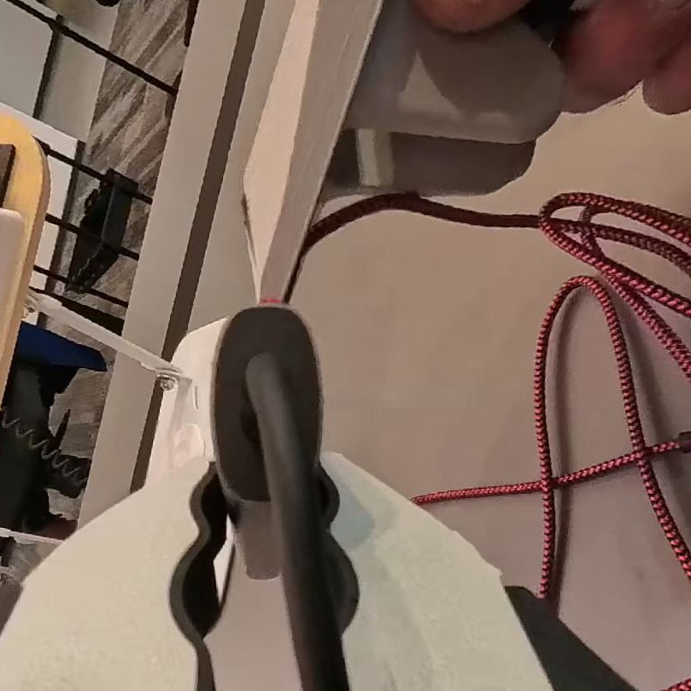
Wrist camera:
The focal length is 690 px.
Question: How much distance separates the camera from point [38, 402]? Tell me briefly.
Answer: Point [38, 402] is at a depth of 1.777 m.

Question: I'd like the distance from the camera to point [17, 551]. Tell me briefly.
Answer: Point [17, 551] appears at a camera distance of 3.563 m.

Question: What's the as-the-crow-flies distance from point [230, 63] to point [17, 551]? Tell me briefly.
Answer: Between point [230, 63] and point [17, 551], the distance is 3.648 m.

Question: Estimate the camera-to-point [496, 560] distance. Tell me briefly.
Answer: The distance between the lens and point [496, 560] is 0.257 m.

